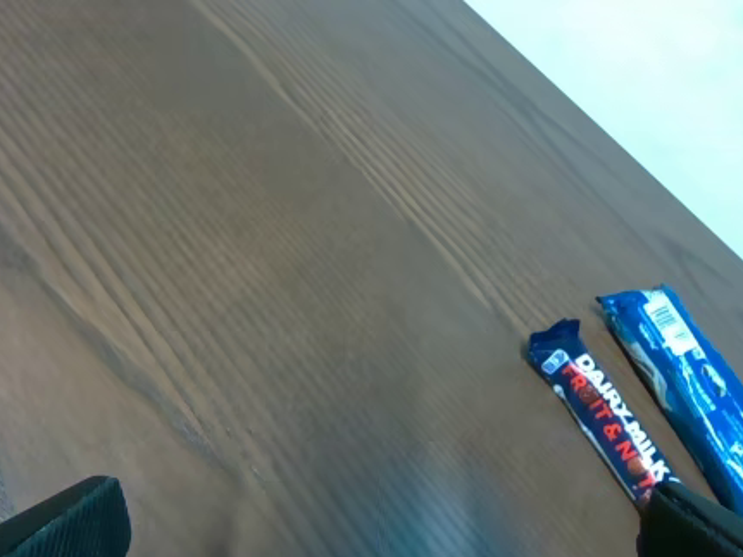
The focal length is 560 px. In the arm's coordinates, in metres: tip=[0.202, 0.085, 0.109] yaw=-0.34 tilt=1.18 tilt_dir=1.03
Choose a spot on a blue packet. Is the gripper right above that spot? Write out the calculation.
Blue packet: at (695, 387)
Spot straight below the gripper: below the image
Error right in the image ≈ 0.252 m
Error up in the image ≈ 0.140 m
Image right, in the arm's axes = (cos(yaw), sin(yaw)) = (cos(-0.34), sin(-0.34)) = (0.943, -0.333)
Image up, in the arm's axes = (-sin(yaw), cos(yaw)) = (0.333, 0.943)
Move = error right × image right + error up × image up = 0.252 × (0.943, -0.333) + 0.140 × (0.333, 0.943) = (0.284, 0.048) m
New position = tip + move = (0.202, 0.085) + (0.284, 0.048) = (0.486, 0.133) m
Length of the move = √(0.284² + 0.048²) = 0.288 m
Lined up (within 0.02 m)? 0.288 ≥ 0.02, so no
